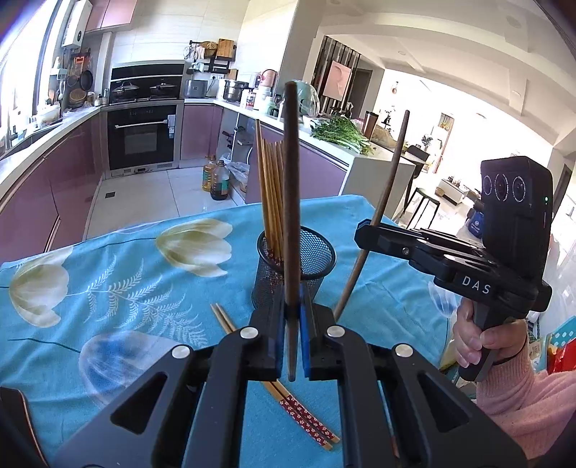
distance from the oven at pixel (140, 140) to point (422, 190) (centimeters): 310.6
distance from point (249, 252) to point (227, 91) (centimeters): 209.5
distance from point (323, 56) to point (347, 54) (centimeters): 54.3
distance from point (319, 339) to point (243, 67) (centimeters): 280.1
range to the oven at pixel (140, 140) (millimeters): 1753
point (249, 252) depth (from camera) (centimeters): 36.1
